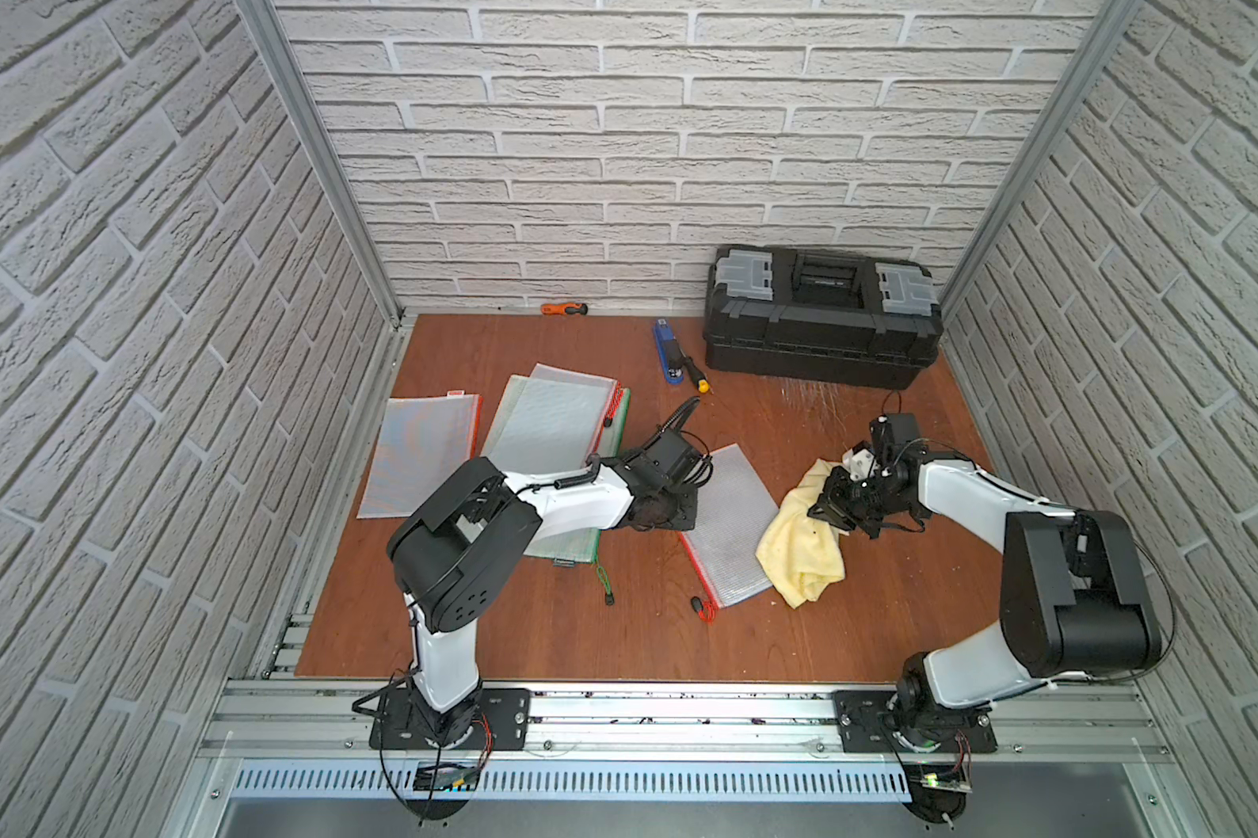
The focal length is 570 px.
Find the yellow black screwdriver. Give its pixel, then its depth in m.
(702, 382), 1.093 m
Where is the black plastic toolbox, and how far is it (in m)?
(773, 310), 1.003 m
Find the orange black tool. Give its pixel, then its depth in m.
(546, 309), 1.237 m
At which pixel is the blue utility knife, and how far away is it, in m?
(670, 350), 1.158 m
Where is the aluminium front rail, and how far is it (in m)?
(1109, 722), 0.769 m
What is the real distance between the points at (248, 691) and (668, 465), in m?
0.659
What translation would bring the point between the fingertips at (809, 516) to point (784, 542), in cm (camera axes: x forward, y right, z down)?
-1.5, -4.3, 3.9
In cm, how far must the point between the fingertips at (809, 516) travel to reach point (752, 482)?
11.1
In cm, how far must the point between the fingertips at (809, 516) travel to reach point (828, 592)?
11.7
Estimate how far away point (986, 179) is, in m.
1.022
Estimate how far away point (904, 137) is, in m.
0.968
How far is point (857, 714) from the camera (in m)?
0.755
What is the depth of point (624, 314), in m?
1.256
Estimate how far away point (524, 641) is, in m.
0.821
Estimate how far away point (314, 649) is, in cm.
81.9
